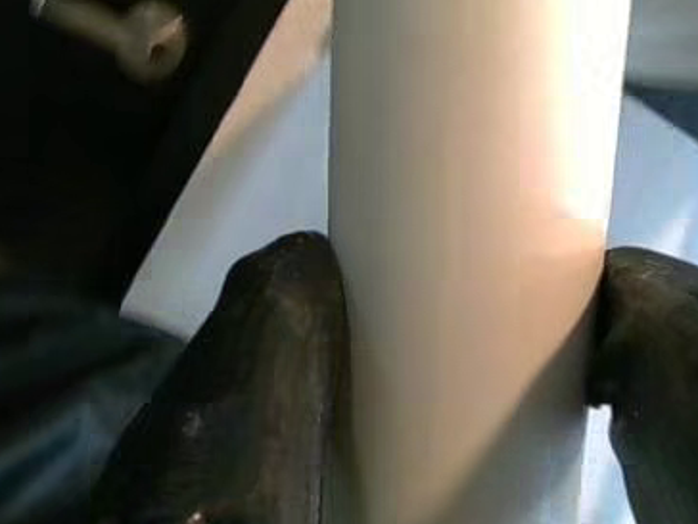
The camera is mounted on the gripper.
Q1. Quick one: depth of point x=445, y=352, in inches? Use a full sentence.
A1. The camera is separated from point x=445, y=352 by 3.2 inches.

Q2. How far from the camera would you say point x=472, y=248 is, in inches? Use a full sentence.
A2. The distance from the camera to point x=472, y=248 is 3.1 inches.

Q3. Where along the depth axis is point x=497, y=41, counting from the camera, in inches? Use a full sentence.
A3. Point x=497, y=41 appears at a camera distance of 3.0 inches.

